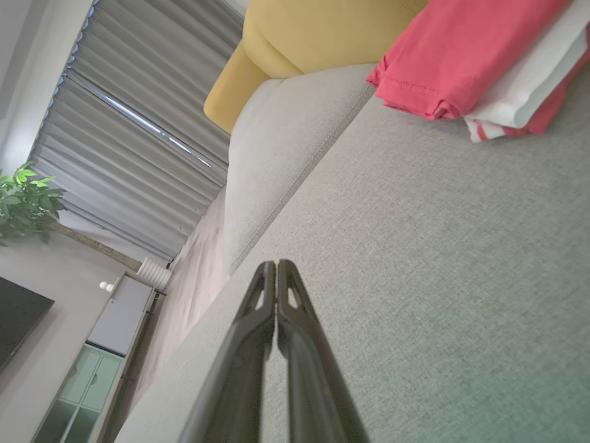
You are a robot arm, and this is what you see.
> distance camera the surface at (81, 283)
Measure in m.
2.82
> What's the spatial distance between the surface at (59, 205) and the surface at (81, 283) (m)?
0.80
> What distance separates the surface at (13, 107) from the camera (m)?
2.99
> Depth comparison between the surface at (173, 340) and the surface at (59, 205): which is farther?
surface at (59, 205)
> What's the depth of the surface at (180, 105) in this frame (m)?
3.37
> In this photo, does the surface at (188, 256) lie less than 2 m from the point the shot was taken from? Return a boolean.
false
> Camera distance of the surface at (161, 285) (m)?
3.20
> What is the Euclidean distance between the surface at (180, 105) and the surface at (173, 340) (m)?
2.58
